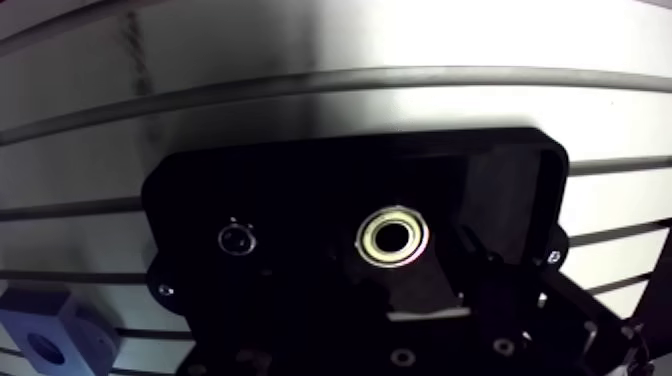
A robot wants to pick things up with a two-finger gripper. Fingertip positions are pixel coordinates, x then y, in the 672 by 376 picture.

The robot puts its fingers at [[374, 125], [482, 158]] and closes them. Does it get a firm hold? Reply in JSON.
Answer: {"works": false, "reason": "slips"}

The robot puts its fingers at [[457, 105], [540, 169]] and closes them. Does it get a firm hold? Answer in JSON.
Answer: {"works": false, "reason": "finger_hits_object"}

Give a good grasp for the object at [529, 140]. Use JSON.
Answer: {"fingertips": [[460, 179], [501, 101]]}

